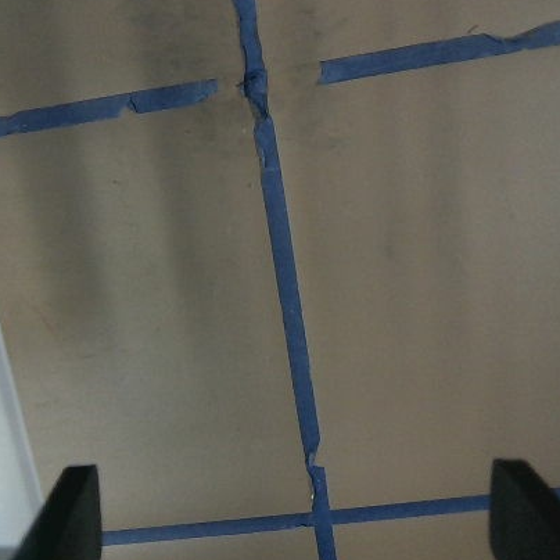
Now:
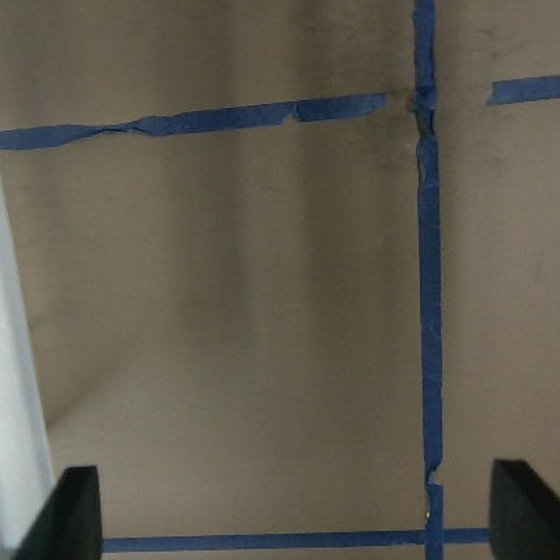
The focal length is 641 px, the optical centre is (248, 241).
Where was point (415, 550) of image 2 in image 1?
[305, 533]
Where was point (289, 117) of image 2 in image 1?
[124, 109]
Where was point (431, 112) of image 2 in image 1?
[263, 96]
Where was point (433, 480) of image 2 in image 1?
[313, 462]
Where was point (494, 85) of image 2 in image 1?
[321, 64]
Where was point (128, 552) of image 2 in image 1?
hidden
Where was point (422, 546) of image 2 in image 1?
[311, 528]
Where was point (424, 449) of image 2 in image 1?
[301, 432]
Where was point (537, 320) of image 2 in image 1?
[394, 297]
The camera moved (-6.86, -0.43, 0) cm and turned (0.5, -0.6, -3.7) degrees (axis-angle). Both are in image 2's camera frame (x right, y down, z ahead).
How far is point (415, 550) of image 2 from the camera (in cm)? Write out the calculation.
Match in image 1: (305, 533)
Lens distortion: small
With the camera's turn undone = (305, 533) rotated by (-0.5, 0.6, 3.7) degrees = (293, 543)
Shift in x = 293 - 415 = -122 px
Pixels from centre = 293 - 248 = 45 px
Depth = (focal length * move right - pixels from centre * move ahead) / shift = (641 * (-6.86) - 45 * 0) / (-122) = (-4397.26 - 0) / (-122) = -4397.26 / (-122) = 36.0 cm
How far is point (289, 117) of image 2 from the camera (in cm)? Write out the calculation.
Match in image 1: (124, 109)
Lens distortion: small
With the camera's turn undone = (124, 109) rotated by (-0.5, 0.6, 3.7) degrees = (140, 108)
Shift in x = 140 - 289 = -149 px
Pixels from centre = 140 - 248 = -108 px
Depth = (focal length * move right - pixels from centre * move ahead) / shift = (641 * (-6.86) - (-108) * 0) / (-149) = (-4397.26 - 0) / (-149) = -4397.26 / (-149) = 29.5 cm
